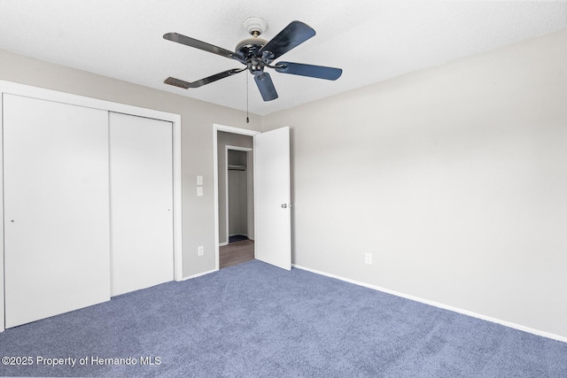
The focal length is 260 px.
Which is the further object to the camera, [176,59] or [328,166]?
[328,166]

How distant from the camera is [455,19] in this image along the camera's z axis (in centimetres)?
181

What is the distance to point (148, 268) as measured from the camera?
10.1 feet

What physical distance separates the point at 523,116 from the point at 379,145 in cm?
118

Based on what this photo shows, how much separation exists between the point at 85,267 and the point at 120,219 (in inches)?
21.7

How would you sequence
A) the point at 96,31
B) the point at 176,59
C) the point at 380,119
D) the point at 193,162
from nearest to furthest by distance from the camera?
the point at 96,31 → the point at 176,59 → the point at 380,119 → the point at 193,162

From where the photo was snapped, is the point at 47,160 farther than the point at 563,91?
Yes

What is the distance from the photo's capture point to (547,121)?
6.56ft

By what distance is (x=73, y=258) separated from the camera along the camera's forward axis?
254cm

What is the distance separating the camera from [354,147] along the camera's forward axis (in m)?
3.12

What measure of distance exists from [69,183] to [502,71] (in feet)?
13.2

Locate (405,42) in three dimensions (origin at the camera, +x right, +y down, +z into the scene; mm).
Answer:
(988, -1186, 2109)

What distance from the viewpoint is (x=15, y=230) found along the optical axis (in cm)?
224

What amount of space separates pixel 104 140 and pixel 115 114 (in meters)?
0.32

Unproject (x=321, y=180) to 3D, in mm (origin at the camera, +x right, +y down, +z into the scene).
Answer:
(503, -118, 3471)

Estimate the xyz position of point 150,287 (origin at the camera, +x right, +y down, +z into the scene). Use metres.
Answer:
(-1.57, 1.16, 3.06)

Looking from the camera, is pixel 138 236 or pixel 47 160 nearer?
pixel 47 160

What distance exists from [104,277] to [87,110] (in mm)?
1722

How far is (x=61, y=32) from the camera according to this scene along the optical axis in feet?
6.38

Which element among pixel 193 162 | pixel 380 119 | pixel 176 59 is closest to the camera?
pixel 176 59

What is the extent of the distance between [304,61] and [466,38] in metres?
1.30

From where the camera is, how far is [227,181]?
5211 mm

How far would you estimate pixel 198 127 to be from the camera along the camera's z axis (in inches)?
137
